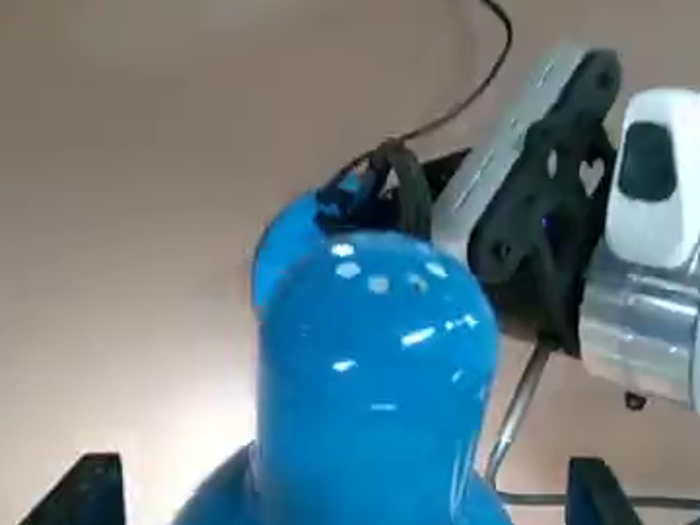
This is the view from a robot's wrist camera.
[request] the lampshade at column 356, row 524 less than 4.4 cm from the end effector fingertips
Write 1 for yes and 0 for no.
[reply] 1
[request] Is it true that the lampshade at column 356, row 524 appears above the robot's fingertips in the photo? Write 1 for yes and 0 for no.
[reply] 0
